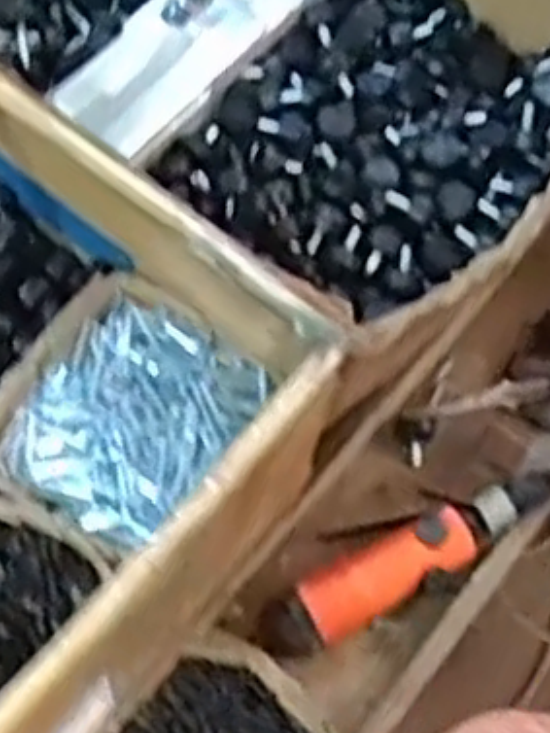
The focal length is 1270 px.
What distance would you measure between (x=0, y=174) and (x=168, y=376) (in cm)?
19.1

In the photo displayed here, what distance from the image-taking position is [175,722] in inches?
29.33

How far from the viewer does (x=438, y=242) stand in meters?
0.847

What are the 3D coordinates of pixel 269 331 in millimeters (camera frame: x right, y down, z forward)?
(-3, -20, 730)

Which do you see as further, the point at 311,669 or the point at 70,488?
the point at 311,669

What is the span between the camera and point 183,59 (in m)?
0.902

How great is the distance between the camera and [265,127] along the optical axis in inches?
35.34

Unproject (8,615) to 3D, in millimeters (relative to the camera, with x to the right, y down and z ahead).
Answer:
(-147, 136, 712)

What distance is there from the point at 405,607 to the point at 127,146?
1.168ft

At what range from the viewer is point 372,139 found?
0.897 m

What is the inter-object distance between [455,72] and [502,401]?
0.241m

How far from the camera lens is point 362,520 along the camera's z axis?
0.868 meters

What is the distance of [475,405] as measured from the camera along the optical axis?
3.004 ft

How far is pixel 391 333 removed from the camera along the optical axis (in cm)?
73.1

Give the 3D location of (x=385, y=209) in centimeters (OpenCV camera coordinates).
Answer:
(7.5, -10.7, 86.1)

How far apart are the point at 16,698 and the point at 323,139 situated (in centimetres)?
46.0

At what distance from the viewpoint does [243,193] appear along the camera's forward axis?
0.857 metres

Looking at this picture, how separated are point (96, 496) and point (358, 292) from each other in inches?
8.70

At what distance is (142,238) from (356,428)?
220mm
